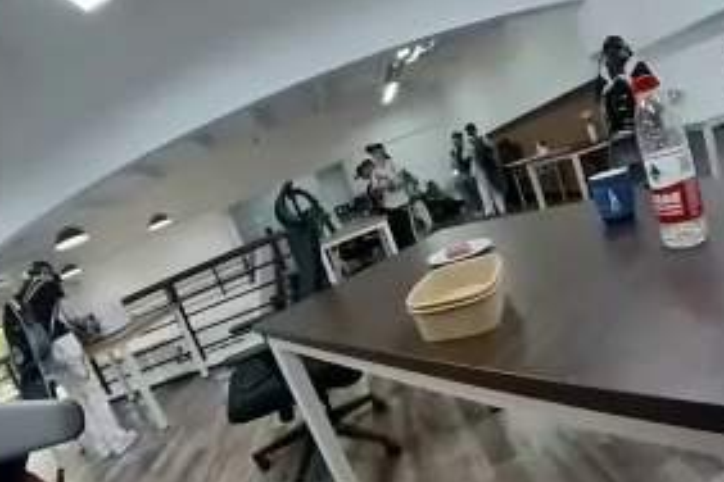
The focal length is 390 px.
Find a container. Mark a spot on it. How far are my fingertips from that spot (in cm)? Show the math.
Where the fingertips would meet: at (307, 466), depth ≈ 10.7 cm
Container: at (460, 303), depth ≈ 43.8 cm
Ahead = object depth - fingertip depth = 43.8 - 10.7 = 33.1 cm
Right of the fingertips ≈ 15.7 cm
Down from the fingertips ≈ -3.1 cm
Total distance = sqrt(ahead^2 + right^2 + down^2) = sqrt(33.1^2 + 15.7^2 + (-3.1)^2) = 36.8 cm
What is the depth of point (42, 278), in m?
2.002
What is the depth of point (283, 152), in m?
5.452
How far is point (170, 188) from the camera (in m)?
5.326
